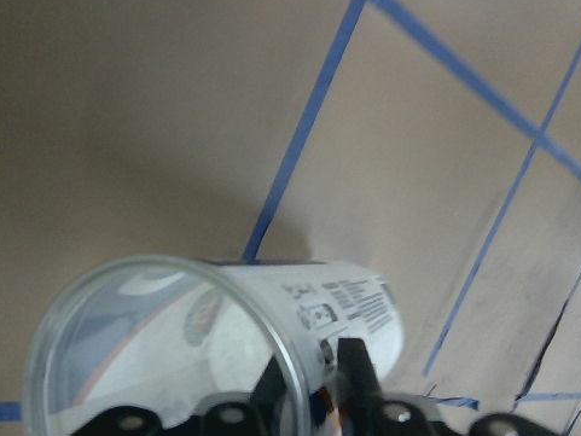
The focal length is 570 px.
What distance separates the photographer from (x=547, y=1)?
40.1 cm

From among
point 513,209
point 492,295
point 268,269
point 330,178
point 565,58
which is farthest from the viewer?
point 492,295

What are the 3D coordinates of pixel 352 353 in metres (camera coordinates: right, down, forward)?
(0.016, 0.034, 0.144)

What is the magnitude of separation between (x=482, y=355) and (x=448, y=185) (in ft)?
0.726

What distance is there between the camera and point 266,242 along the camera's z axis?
0.310 m

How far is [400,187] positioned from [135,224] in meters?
0.183

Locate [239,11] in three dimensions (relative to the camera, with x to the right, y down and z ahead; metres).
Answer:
(-0.022, -0.090, 0.249)

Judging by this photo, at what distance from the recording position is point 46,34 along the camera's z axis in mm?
203

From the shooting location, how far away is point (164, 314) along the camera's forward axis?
0.641 feet

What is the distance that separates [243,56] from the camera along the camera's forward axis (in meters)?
0.259

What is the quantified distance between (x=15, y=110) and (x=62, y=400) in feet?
0.348

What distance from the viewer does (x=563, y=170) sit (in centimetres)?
51.1

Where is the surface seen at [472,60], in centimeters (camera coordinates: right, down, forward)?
(11.7, -10.1, 37.0)

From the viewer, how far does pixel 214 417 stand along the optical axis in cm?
11.1

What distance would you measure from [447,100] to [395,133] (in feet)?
0.160

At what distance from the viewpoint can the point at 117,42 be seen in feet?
0.722

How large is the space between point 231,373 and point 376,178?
0.172 m

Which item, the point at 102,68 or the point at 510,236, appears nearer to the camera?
the point at 102,68

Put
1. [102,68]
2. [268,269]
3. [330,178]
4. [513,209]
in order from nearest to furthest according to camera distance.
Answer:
[268,269], [102,68], [330,178], [513,209]

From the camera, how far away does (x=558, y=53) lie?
43.5cm

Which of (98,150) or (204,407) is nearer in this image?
(204,407)

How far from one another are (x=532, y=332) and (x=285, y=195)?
1.366ft
